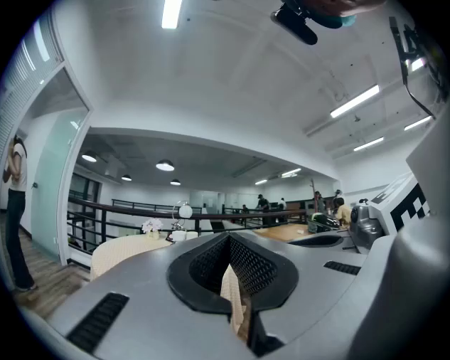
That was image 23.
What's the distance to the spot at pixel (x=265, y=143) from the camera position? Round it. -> 7 ft
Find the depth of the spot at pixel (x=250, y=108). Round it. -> 7 ft
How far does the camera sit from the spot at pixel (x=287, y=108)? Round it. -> 8 ft
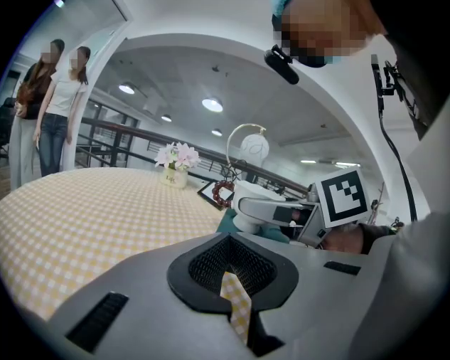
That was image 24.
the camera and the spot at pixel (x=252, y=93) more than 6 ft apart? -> yes
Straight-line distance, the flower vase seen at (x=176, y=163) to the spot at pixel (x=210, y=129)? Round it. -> 17 ft
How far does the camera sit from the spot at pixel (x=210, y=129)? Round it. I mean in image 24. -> 16 ft
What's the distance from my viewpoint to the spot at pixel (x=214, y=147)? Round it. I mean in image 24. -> 18 ft
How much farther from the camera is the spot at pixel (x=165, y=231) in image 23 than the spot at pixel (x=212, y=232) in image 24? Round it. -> 3 ft
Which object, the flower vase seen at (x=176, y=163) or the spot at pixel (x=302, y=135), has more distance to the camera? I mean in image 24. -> the spot at pixel (x=302, y=135)
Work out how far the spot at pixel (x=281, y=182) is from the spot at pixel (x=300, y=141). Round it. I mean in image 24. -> 14 ft
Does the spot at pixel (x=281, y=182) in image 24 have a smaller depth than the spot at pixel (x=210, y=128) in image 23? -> yes
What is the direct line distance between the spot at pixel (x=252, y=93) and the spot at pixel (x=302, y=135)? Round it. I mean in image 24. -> 8 ft
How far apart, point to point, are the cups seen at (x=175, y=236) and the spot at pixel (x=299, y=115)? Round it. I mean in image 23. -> 13 ft
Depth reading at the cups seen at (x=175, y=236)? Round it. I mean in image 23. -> 2 ft
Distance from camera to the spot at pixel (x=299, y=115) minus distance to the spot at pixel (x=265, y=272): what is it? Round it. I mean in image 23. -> 8 ft
